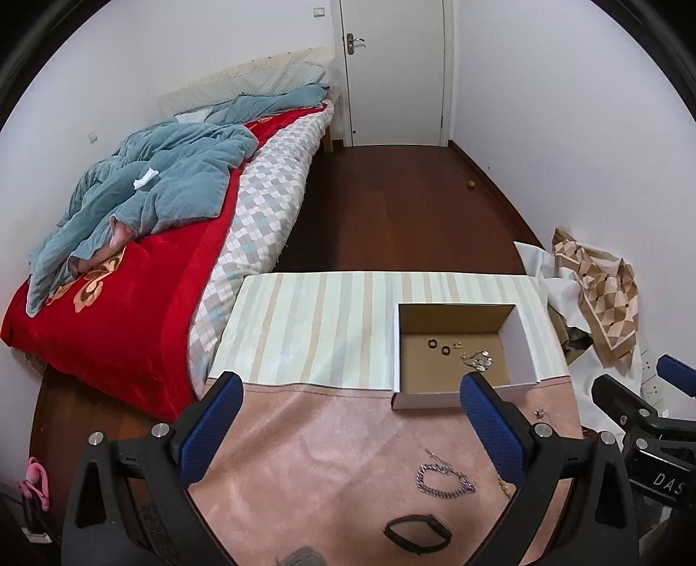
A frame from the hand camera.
**Would you say the point at 551,326 is behind the point at 339,241, depth-wise, from the camera's view?
A. No
B. Yes**
A. No

**Would you say the point at 273,291 is behind the point at 429,259, depth-wise, from the camera's view?
A. Yes
B. No**
B. No

**Would you say the point at 238,274 is behind the point at 395,264, depth-wise, from the camera's view?
A. Yes
B. No**
B. No

